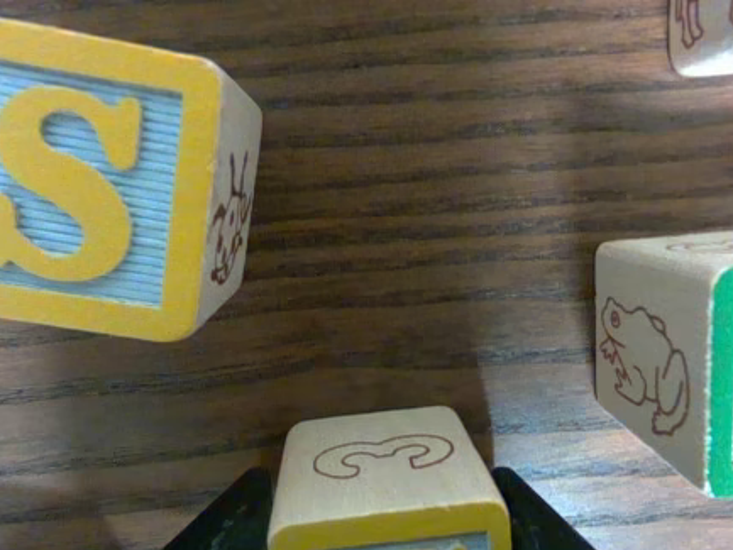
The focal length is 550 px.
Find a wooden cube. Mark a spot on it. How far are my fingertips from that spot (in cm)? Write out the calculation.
Where the fingertips would meet: pixel (367, 500), depth ≈ 9.5 cm
Wooden cube: pixel (390, 540), depth ≈ 6.7 cm
Ahead = object depth - fingertip depth = 6.7 - 9.5 = -2.8 cm
Right of the fingertips ≈ 0.3 cm
Down from the fingertips ≈ -0.5 cm
Straight-line distance = √(ahead² + right² + down²) = √((-2.8)² + 0.3² + (-0.5)²) = 2.9 cm
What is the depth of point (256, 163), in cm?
8.4
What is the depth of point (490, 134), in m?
0.087
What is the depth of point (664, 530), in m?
0.103
